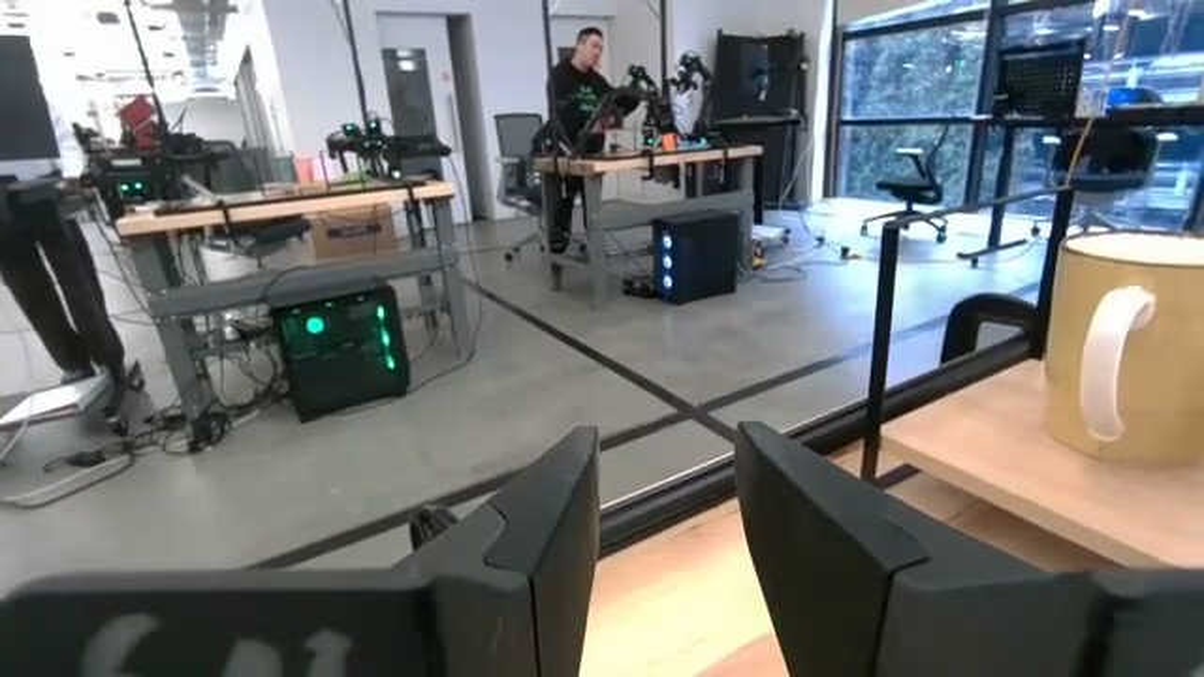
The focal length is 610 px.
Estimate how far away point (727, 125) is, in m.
3.722
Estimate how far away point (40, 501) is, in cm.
198.3
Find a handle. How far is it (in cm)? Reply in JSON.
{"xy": [1125, 307], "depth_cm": 29.9}
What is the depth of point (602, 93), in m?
3.333
